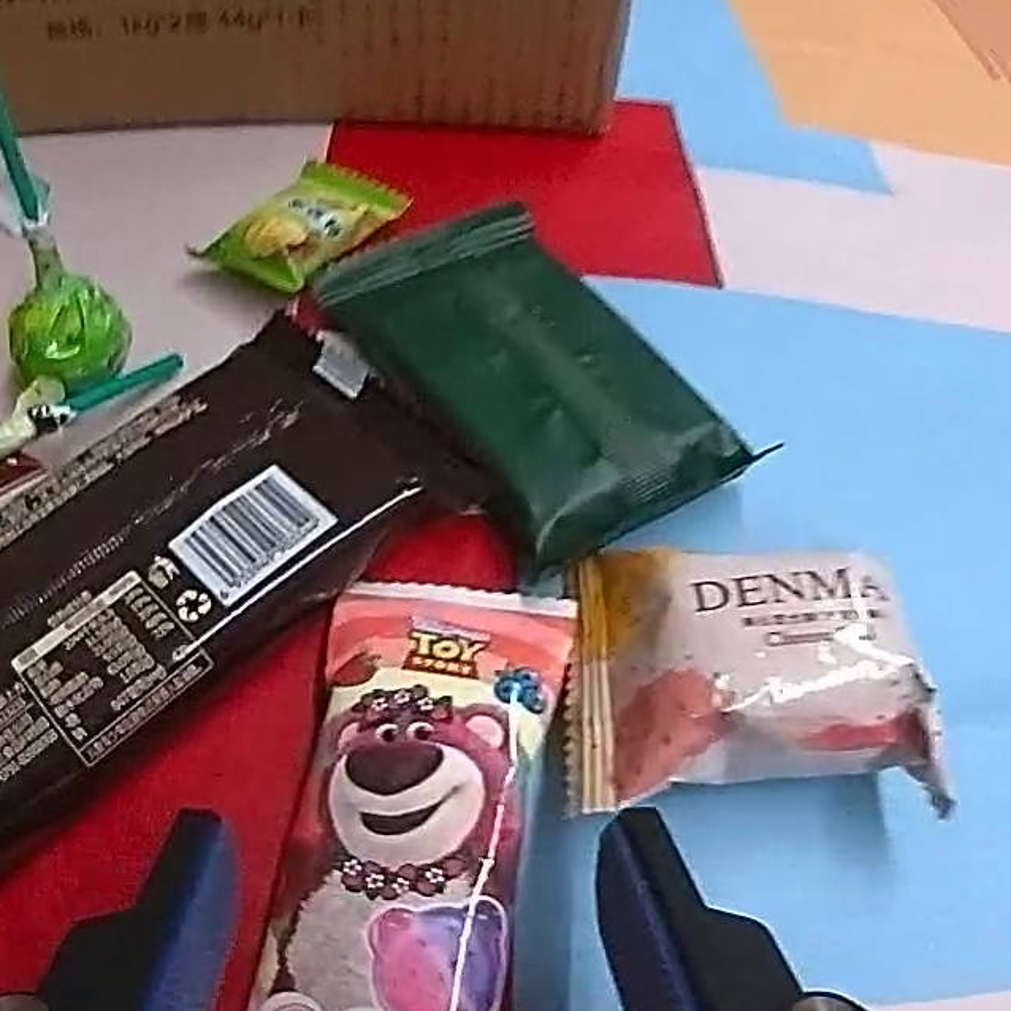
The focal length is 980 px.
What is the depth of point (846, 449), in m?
0.188
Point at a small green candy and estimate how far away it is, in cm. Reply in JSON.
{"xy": [301, 225], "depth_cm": 20.2}
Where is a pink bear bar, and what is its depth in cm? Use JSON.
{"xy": [389, 970], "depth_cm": 12.5}
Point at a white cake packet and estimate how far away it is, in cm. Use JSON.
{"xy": [753, 685], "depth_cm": 13.1}
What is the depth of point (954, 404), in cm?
19.6
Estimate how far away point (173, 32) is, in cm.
21.9
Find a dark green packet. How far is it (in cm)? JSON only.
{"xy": [547, 384], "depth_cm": 18.1}
